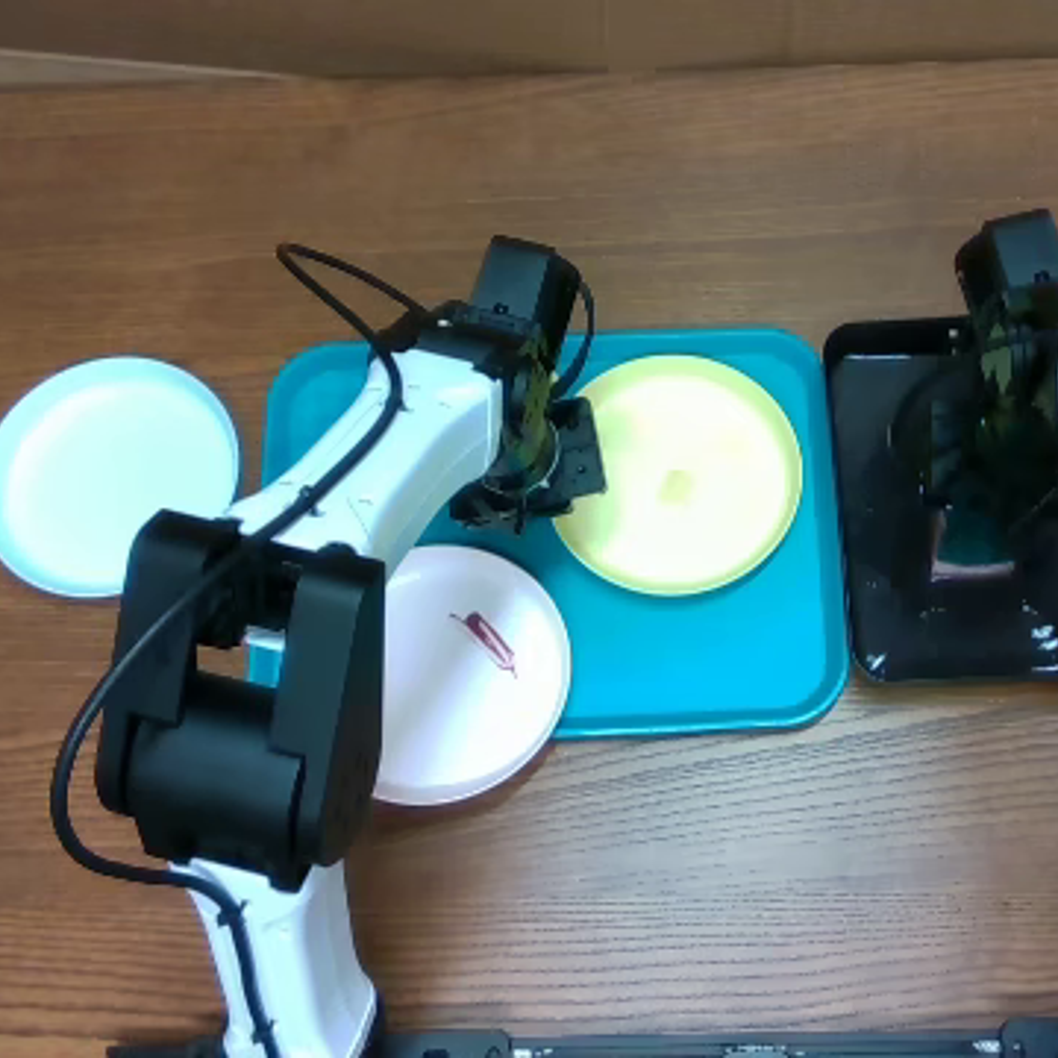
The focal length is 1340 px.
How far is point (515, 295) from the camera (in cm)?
74.7
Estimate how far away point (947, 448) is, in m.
0.84
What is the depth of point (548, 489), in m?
0.83
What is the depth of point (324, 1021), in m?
0.64
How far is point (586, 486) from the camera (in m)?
0.84
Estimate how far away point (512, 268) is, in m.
0.75
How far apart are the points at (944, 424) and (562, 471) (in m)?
0.24
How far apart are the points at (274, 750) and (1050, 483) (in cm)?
52.0
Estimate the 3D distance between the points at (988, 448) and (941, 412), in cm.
5.3
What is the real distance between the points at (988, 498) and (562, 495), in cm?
26.5
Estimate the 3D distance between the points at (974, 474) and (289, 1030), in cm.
50.0
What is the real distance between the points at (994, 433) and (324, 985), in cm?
47.6
